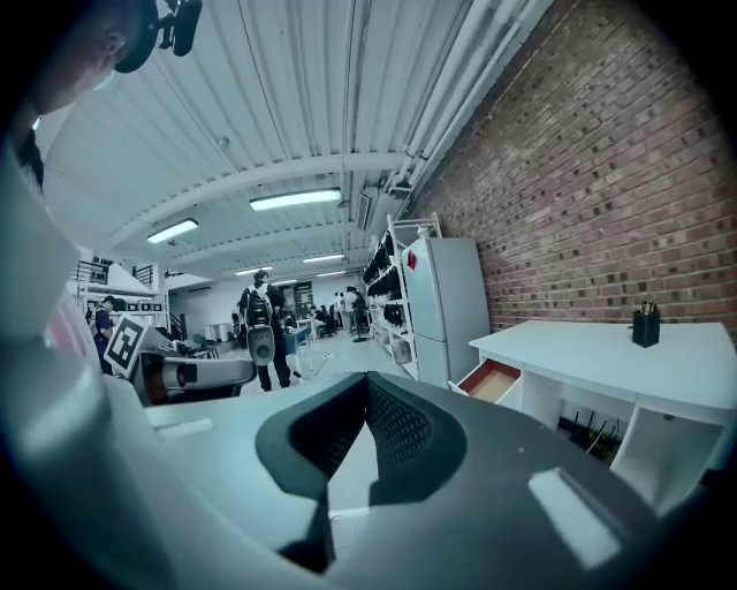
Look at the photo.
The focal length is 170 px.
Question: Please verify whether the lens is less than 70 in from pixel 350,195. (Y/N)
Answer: N.

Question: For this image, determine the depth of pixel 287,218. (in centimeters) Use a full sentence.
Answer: From where the picture was taken, pixel 287,218 is about 310.8 cm away.

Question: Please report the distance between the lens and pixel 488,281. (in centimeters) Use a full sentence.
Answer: The camera sees pixel 488,281 at a depth of 140.1 cm.

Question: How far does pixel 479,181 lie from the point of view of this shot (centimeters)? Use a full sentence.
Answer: Pixel 479,181 has a depth from the camera of 125.6 cm.

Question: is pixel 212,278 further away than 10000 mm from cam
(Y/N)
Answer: N.

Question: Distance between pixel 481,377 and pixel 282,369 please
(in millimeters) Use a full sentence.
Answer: The Euclidean distance from pixel 481,377 to pixel 282,369 measures 2141 mm.

